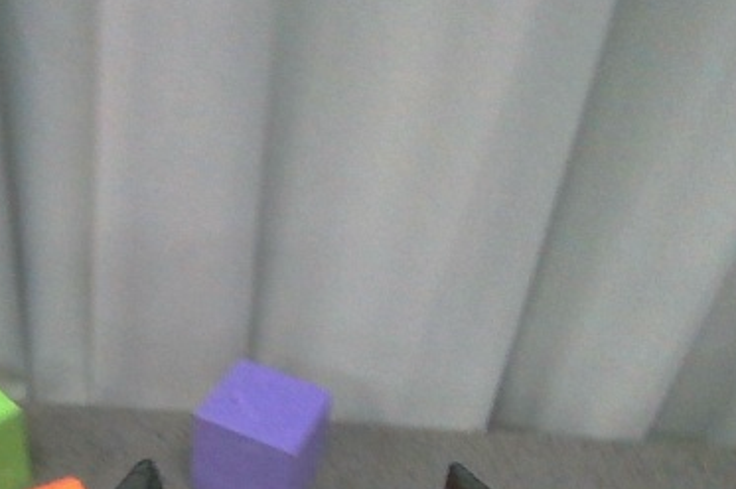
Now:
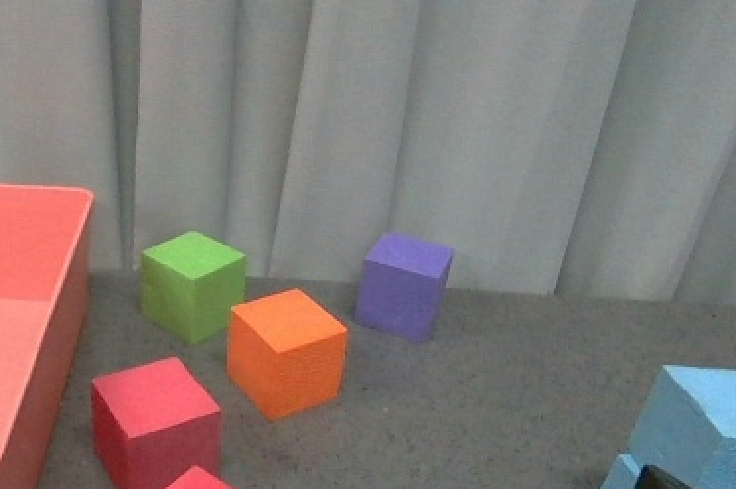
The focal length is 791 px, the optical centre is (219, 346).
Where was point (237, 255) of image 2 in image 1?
[9, 404]
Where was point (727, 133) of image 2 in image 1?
[729, 235]
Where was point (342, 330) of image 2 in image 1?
out of view
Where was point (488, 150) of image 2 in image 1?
[385, 249]
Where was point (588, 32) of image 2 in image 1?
[527, 89]
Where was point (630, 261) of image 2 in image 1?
[589, 392]
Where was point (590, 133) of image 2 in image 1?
[533, 228]
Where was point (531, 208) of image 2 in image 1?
[449, 325]
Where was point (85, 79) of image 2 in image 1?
out of view
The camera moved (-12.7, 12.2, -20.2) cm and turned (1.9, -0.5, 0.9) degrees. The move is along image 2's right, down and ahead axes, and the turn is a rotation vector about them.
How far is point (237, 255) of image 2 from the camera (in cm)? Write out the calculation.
In image 1: (9, 404)
Lens distortion: small
With the camera's turn undone = (9, 404) rotated by (-1.9, 0.5, -0.9) degrees = (17, 434)
Parallax in x = 17 - 237 = -220 px
Pixels from centre = 17 - 219 = -202 px
Depth = (focal length * move right - pixels from centre * move ahead) / parallax = (791 * (-12.7) - (-202) * (-20.2)) / (-220) = (-10045.7 - 4080.4) / (-220) = -14126.1 / (-220) = 64.2 cm
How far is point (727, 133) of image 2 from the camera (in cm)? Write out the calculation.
In image 1: (729, 235)
Lens distortion: small
With the camera's turn undone = (729, 235) rotated by (-1.9, 0.5, -0.9) degrees = (735, 253)
Parallax in y = 253 - 133 = 120 px
Pixels from centre = 253 - 346 = -93 px
Depth = (focal length * move down - pixels from centre * move ahead) / parallax = (791 * 12.2 - (-93) * (-20.2)) / 120 = (9650.2 - 1878.6) / 120 = 7771.6 / 120 = 64.8 cm
